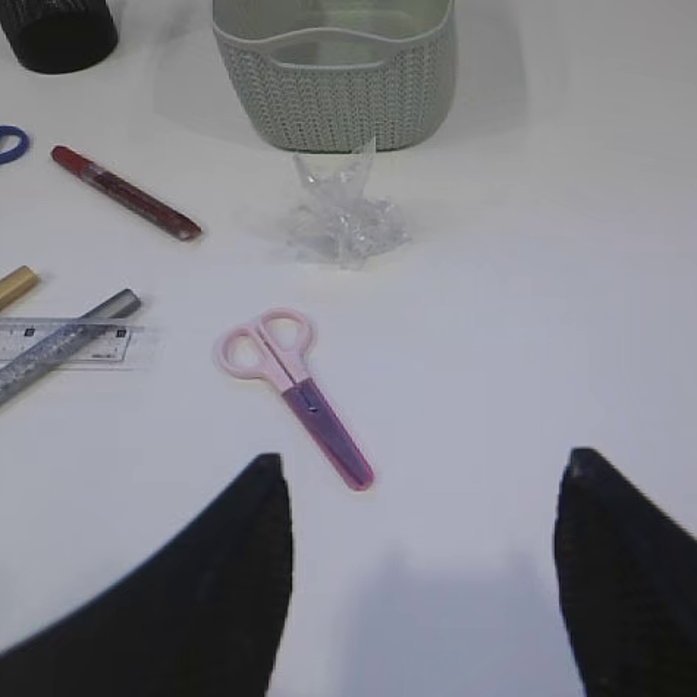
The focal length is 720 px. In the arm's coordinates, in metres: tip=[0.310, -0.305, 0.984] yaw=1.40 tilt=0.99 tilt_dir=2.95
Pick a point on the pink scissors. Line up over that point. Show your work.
Pink scissors: pixel (295, 391)
Where the gripper would land: (403, 658)
Offset right in the picture ≈ -0.057 m
Offset up in the picture ≈ 0.131 m
Picture right, in the arm's axes = (cos(yaw), sin(yaw)) = (cos(1.40), sin(1.40)) = (0.170, 0.985)
Picture up, in the arm's axes = (-sin(yaw), cos(yaw)) = (-0.985, 0.170)
Move = offset right × picture right + offset up × picture up = -0.057 × (0.170, 0.985) + 0.131 × (-0.985, 0.170) = (-0.139, -0.034) m
Goal = tip + move = (0.310, -0.305) + (-0.139, -0.034) = (0.171, -0.339) m
Distance to move = √((-0.139)² + (-0.034)²) = 0.143 m
Lined up before the move (within 0.02 m)? 0.143 ≥ 0.02, so no
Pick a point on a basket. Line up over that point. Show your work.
Basket: pixel (335, 63)
Where the gripper would land: (403, 658)
Offset right in the picture ≈ -0.040 m
Offset up in the picture ≈ 0.322 m
Picture right, in the arm's axes = (cos(yaw), sin(yaw)) = (cos(1.40), sin(1.40)) = (0.170, 0.985)
Picture up, in the arm's axes = (-sin(yaw), cos(yaw)) = (-0.985, 0.170)
Move = offset right × picture right + offset up × picture up = -0.040 × (0.170, 0.985) + 0.322 × (-0.985, 0.170) = (-0.324, 0.015) m
Goal = tip + move = (0.310, -0.305) + (-0.324, 0.015) = (-0.014, -0.290) m
Distance to move = √((-0.324)² + 0.015²) = 0.324 m
Lined up before the move (within 0.02 m)? 0.324 ≥ 0.02, so no
